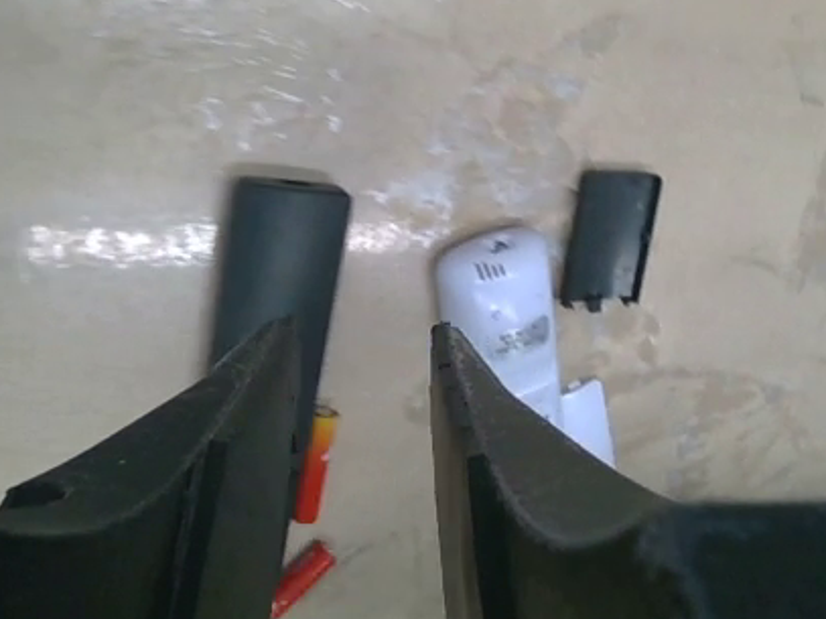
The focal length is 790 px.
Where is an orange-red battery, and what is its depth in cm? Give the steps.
Pixel: (323, 417)
Opposite edges: (304, 523), (328, 406)
Size in the image = √((328 - 304)² + (523 - 406)²) = 119 px
Physical size ≈ 4.5 cm
Distance = focal length · physical size / size in the image = 790 · 4.5 / 119 = 29.9 cm
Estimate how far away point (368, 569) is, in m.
0.315
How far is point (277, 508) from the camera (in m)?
0.118
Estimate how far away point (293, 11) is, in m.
0.243
